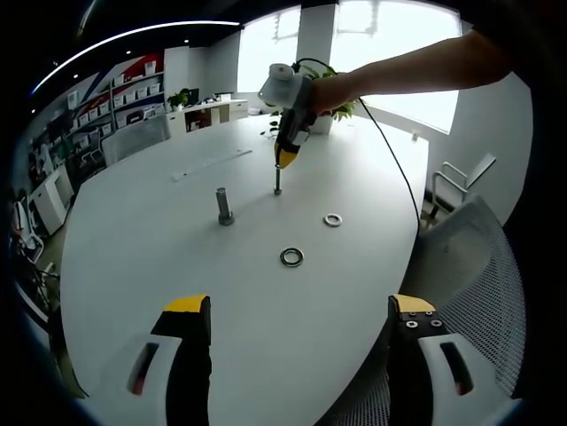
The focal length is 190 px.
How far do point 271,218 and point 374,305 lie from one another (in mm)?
228

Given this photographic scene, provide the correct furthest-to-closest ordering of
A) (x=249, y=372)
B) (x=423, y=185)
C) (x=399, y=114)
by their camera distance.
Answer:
(x=399, y=114), (x=423, y=185), (x=249, y=372)

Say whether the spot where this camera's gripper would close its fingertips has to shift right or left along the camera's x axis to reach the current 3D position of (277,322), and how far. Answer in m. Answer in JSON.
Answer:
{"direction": "left", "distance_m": 0.022}

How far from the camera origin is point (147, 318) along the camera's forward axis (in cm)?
16.7

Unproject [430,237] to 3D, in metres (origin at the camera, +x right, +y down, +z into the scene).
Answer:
(0.276, 0.040, 0.304)

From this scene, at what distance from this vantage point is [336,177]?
1.638ft

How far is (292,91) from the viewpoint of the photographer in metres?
0.239

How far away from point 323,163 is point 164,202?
46.7 cm

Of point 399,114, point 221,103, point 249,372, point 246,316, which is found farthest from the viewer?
point 221,103

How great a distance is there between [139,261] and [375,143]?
1.057 metres

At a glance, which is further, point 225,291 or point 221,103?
point 221,103

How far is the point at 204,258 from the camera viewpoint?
0.259 m

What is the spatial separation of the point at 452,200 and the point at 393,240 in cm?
132.7

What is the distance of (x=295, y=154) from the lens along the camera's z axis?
1.075 ft

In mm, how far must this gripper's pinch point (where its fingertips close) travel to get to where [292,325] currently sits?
105

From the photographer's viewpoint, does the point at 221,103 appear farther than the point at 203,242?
Yes

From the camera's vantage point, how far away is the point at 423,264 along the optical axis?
27.5cm

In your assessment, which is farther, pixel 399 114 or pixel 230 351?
pixel 399 114

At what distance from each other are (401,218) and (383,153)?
19.47 inches

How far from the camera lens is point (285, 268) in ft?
0.853

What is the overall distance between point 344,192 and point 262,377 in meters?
0.404

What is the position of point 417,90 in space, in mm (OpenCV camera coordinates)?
(203, -207, 201)

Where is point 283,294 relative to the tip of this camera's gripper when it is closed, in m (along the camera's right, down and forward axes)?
(-0.016, 0.040, 0.112)

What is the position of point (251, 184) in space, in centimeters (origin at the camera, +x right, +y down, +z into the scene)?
(-10.1, -8.0, 44.0)

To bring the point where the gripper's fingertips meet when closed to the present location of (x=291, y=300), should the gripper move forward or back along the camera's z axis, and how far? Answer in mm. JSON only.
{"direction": "forward", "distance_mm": 106}

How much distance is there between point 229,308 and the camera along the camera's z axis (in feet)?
0.670

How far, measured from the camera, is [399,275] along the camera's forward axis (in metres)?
0.253
